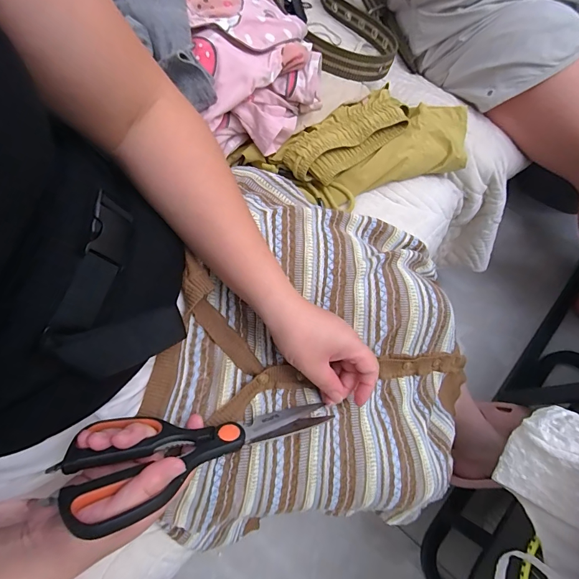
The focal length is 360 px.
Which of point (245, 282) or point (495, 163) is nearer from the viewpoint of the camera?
point (245, 282)

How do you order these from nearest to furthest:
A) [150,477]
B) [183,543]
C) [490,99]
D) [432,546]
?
[150,477]
[183,543]
[490,99]
[432,546]

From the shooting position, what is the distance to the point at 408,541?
70.9 centimetres

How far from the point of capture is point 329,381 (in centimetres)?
33.0

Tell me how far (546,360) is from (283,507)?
0.778m

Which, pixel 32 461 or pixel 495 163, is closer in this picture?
pixel 32 461

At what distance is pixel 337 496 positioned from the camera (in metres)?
0.348

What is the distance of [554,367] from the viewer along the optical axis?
81.7 centimetres

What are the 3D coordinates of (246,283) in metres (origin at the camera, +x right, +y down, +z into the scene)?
(-0.038, -0.005, 0.309)

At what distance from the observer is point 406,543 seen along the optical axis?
2.323 ft

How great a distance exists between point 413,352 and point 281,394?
162mm

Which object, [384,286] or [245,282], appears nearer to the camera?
[245,282]

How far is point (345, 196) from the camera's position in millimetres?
483

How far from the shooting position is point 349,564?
0.703 meters

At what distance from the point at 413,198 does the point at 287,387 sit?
0.317m

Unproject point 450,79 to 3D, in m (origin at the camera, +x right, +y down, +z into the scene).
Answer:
(0.258, -0.337, 0.571)

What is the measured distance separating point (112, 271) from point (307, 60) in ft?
1.159

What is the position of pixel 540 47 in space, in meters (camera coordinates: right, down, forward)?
(0.344, -0.331, 0.486)

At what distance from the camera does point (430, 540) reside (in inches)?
27.69

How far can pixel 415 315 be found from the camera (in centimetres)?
39.5

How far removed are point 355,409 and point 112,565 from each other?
11.60 inches

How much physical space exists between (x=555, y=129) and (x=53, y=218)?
2.103 ft

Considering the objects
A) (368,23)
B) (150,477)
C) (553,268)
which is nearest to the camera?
(150,477)
